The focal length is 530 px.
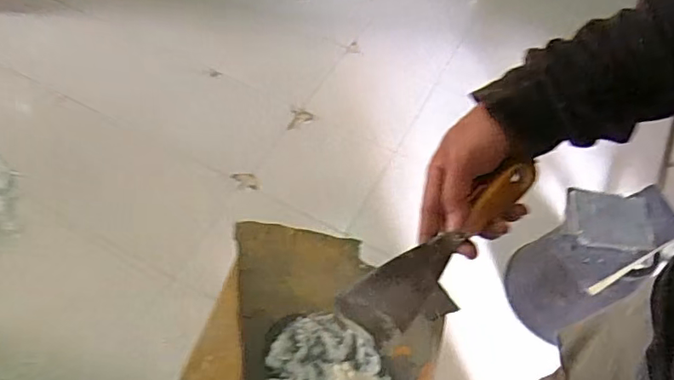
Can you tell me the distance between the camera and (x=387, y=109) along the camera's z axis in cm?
154.9

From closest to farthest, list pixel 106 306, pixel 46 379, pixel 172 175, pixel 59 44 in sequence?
pixel 46 379, pixel 106 306, pixel 172 175, pixel 59 44

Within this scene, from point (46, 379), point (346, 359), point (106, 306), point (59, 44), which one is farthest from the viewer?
point (59, 44)

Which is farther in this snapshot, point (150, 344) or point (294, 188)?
point (294, 188)

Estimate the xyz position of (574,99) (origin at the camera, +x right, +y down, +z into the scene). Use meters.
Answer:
(0.176, -0.067, 0.392)

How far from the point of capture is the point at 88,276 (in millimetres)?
1275

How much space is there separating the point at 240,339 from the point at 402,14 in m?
1.594

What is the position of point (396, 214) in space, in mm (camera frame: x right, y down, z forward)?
(166, 68, 1480)

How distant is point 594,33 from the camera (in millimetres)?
387

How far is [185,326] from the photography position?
121.5 centimetres

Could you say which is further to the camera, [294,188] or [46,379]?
[294,188]

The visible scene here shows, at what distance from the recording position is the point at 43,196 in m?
1.373

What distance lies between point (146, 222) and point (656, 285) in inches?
46.15

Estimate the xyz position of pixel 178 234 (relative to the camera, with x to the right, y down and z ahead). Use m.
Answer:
(-0.403, 0.113, 1.337)

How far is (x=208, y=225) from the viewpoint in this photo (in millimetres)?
1359

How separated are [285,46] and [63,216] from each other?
0.798 m

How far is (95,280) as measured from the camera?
4.162 ft

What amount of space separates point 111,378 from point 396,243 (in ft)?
2.516

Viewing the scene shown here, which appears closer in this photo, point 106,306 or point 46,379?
point 46,379

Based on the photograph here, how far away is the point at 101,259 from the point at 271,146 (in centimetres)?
53.5

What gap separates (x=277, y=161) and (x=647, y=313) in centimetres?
112.3

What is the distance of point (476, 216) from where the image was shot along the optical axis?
1.403 ft

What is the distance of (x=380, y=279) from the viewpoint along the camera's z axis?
0.433 m
